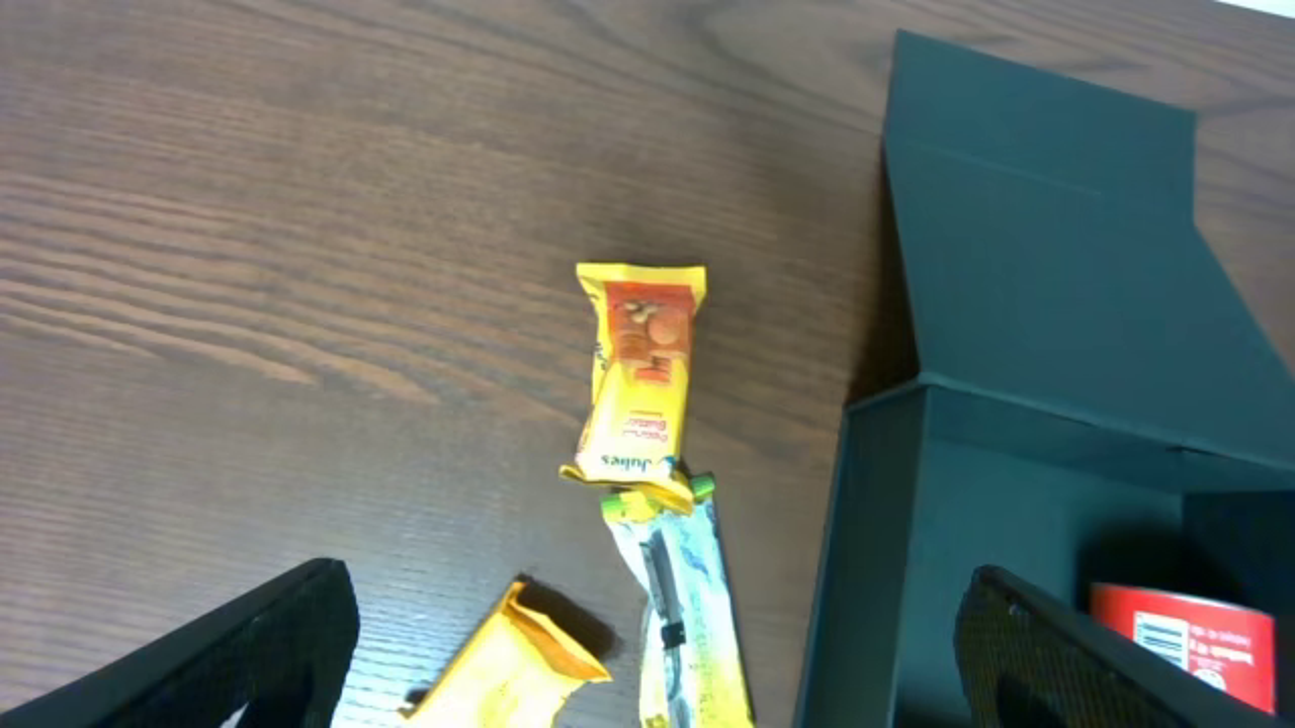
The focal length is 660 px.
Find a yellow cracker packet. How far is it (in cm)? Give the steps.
Location: (644, 300)
Opposite edges: (627, 486), (640, 266)
Apparent size = sqrt((640 - 627)^2 + (486 - 266)^2) = 220 px
Real size: about 10.9 cm
Distance from the camera = focal length * real size / apparent size = 660 * 10.9 / 220 = 32.7 cm
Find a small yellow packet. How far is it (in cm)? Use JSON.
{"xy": [519, 668], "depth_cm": 27.9}
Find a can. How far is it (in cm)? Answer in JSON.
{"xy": [1211, 635], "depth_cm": 27.3}
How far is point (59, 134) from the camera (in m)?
0.330
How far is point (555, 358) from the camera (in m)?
0.336
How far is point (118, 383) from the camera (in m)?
0.309
